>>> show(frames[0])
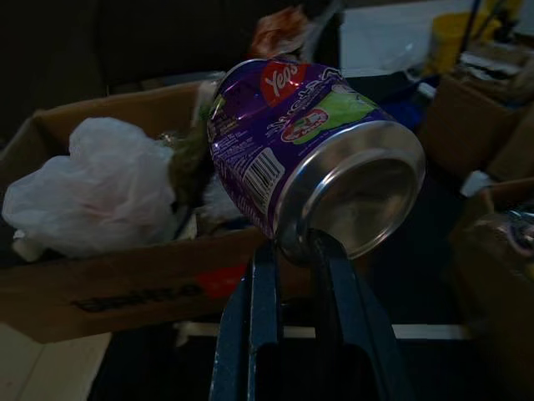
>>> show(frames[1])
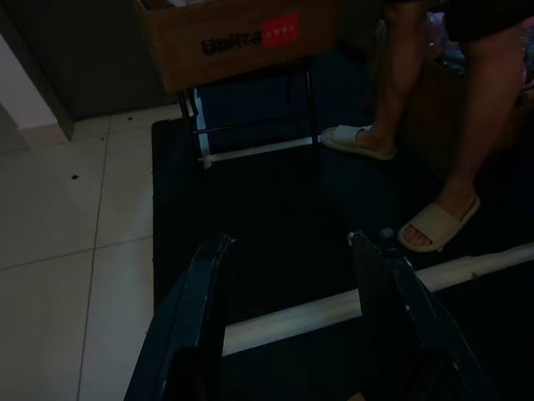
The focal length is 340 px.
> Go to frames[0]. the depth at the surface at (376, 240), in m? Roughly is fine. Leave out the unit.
0.14
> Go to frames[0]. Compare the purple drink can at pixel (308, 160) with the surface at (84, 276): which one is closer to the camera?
purple drink can at pixel (308, 160)
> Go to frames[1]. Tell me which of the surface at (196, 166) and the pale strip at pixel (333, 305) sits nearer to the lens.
pale strip at pixel (333, 305)
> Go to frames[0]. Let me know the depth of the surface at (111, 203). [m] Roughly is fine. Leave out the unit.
0.33
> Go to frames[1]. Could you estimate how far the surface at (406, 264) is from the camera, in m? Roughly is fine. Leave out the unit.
0.09
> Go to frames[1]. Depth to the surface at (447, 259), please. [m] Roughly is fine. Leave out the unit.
0.89
